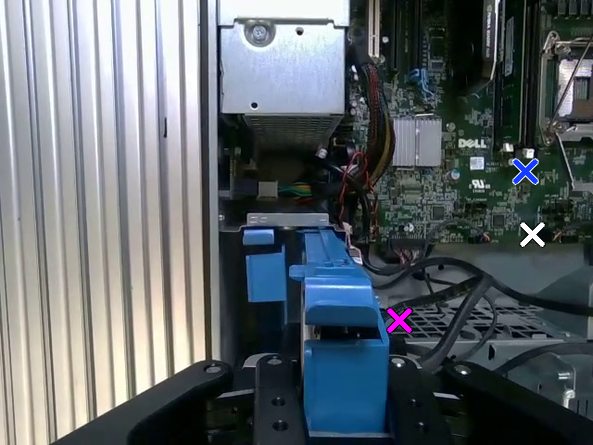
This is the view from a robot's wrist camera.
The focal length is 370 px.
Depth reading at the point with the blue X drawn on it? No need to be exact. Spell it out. thirty-four centimetres
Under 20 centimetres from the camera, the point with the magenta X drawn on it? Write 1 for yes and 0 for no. 0
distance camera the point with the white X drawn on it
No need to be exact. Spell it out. thirty-four centimetres
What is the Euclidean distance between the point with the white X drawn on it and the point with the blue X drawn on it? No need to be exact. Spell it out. six centimetres
